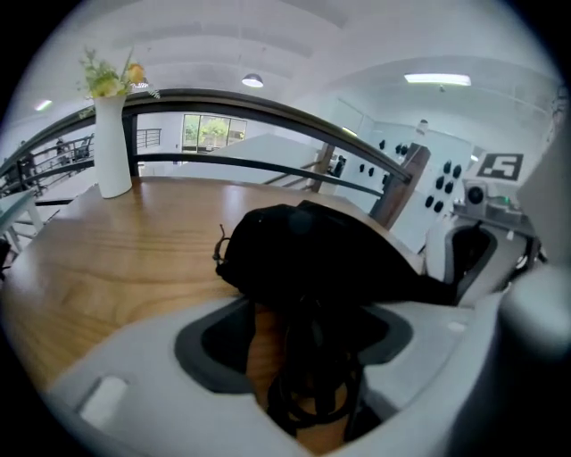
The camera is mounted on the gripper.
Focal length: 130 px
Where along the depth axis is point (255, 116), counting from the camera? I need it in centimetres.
approximately 38.9 centimetres

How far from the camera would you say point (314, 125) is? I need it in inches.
approximately 17.9 inches

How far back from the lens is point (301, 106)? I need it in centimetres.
approximately 277.8 centimetres

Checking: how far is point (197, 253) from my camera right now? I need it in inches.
approximately 6.4 inches

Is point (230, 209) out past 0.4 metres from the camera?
no

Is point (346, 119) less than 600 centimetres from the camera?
yes

